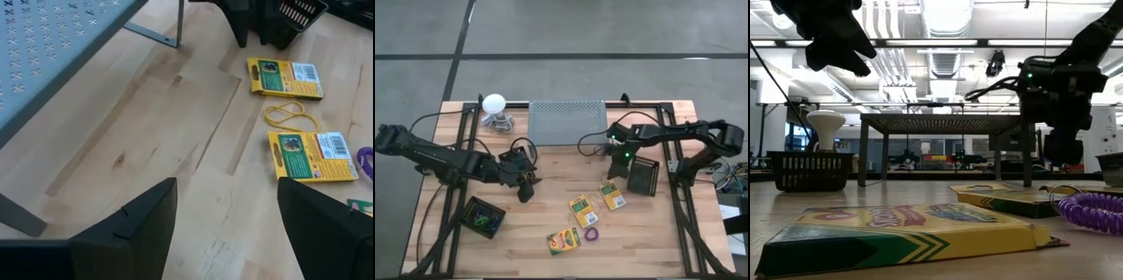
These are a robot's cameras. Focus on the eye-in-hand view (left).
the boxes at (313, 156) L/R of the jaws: right
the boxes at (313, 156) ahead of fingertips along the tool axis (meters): 0.201
